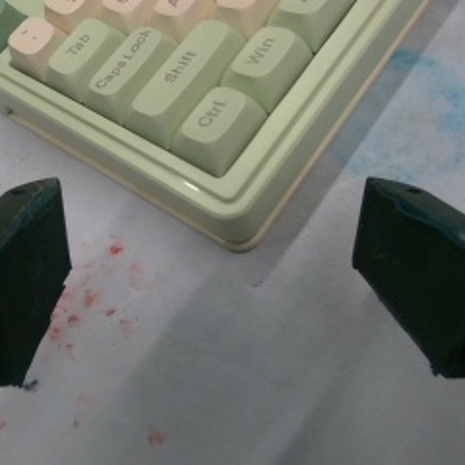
**In this picture, how far from the camera is the Ctrl key at pixel column 225, row 121, in inches? Roughly is fine.**
4 inches, roughly.

**what is distance of the keyboard to the camera
Use inches. Roughly is fine.**
Somewhere near 5 inches.

